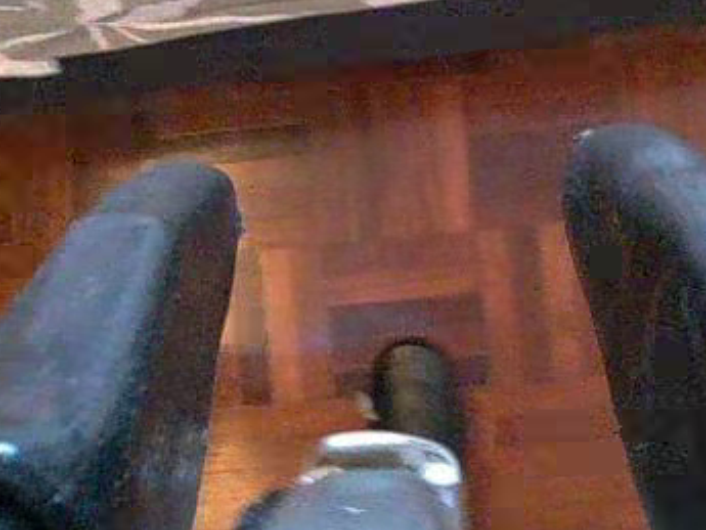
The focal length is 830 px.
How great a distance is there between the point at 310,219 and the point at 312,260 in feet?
0.11

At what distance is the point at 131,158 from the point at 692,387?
0.66 m

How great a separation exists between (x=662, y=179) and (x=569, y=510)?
646 mm

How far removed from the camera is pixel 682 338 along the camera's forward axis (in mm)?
68

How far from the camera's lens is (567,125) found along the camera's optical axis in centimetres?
65.5

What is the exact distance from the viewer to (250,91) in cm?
67.4

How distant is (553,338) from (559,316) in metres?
0.02

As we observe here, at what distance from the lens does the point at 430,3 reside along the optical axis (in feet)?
1.97

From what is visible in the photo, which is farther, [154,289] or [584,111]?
[584,111]

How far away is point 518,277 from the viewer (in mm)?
666

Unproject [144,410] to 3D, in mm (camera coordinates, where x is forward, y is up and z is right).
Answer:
(63, -11, -16)

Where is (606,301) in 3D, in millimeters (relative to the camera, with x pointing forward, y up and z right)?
(87, -4, 27)

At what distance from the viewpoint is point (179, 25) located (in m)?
0.52

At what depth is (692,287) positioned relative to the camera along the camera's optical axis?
6.6 centimetres

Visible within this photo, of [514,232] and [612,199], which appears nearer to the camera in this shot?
[612,199]

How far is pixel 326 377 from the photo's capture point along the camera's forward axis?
0.68 m

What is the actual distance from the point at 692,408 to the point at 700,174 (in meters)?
0.02

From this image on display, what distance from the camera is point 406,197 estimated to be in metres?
0.67

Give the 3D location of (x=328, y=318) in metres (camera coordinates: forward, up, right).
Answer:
(0.682, -0.043, -0.021)

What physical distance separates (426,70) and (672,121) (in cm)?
20.4

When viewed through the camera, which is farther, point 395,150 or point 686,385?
point 395,150
